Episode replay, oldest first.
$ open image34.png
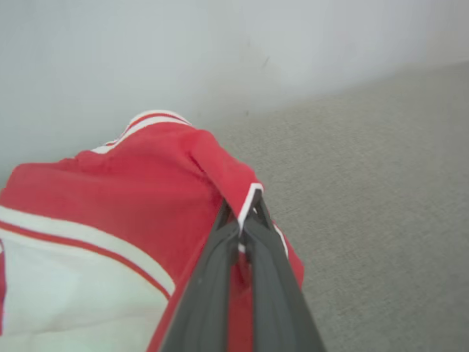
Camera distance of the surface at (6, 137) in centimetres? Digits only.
30.7
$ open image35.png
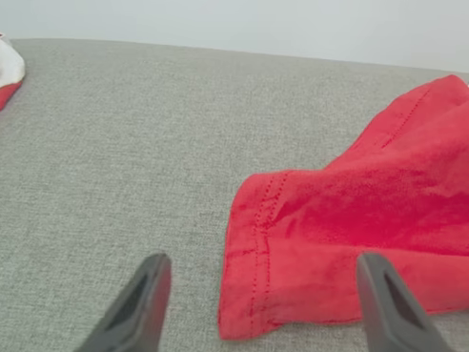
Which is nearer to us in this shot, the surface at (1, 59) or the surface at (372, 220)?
surface at (372, 220)
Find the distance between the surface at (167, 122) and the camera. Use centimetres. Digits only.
31.5
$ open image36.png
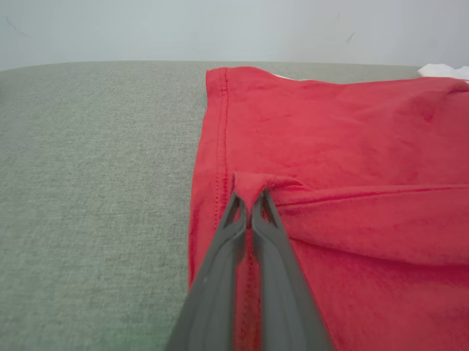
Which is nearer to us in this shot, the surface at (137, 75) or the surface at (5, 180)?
surface at (5, 180)
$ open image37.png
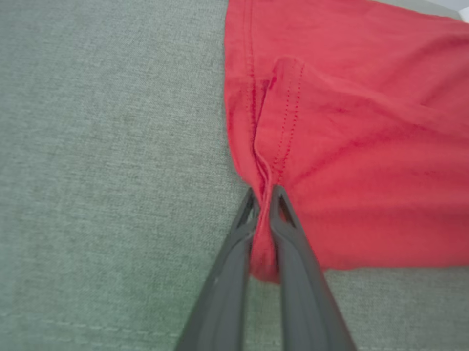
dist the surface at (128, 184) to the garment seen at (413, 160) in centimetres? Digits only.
15.2
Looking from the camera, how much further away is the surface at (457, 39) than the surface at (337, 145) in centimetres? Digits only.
5.4
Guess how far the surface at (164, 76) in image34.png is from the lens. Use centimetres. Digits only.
34.9
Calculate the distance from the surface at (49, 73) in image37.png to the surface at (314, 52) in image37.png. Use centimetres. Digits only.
16.4
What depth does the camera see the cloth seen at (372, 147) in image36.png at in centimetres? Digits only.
16.1
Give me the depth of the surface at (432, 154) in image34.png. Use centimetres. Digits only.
24.5
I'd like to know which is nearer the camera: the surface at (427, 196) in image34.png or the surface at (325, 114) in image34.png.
surface at (427, 196) in image34.png
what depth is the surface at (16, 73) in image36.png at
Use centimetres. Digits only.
28.7
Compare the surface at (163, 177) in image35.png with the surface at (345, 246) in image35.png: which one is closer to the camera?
surface at (345, 246) in image35.png
